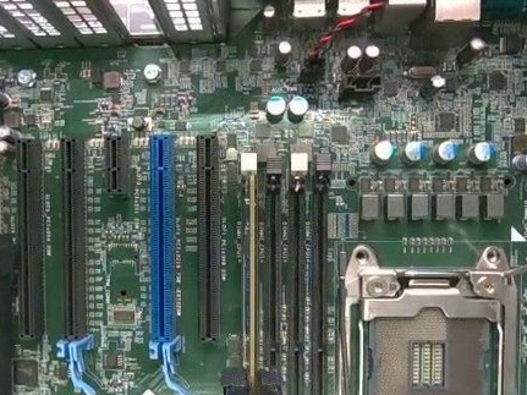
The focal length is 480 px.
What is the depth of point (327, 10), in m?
0.20
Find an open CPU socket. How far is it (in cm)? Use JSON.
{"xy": [426, 355], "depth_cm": 20.9}
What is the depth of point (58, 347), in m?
0.21
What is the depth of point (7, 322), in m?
0.21
